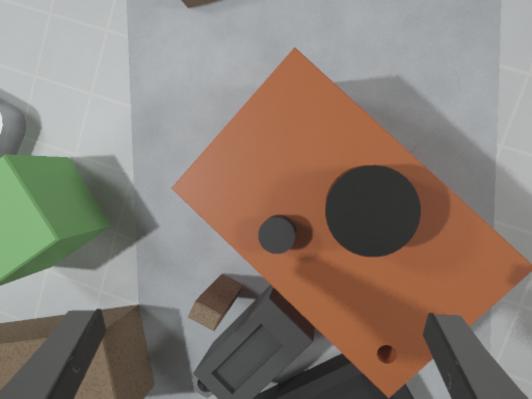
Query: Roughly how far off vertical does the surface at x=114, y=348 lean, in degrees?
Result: 0
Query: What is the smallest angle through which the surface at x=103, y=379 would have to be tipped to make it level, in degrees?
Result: 0
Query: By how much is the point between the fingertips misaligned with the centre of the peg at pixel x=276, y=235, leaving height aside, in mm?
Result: 13
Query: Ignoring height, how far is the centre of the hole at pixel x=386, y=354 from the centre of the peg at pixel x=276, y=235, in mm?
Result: 66
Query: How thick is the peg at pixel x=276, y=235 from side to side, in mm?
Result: 14
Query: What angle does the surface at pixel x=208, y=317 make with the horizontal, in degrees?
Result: 1
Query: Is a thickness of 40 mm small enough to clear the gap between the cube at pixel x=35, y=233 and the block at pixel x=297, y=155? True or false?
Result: true
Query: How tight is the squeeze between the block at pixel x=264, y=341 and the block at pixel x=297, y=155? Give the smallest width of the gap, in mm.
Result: 17
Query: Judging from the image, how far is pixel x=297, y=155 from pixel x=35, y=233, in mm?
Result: 143
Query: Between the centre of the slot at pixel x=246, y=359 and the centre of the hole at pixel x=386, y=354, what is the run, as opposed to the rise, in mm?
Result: 70
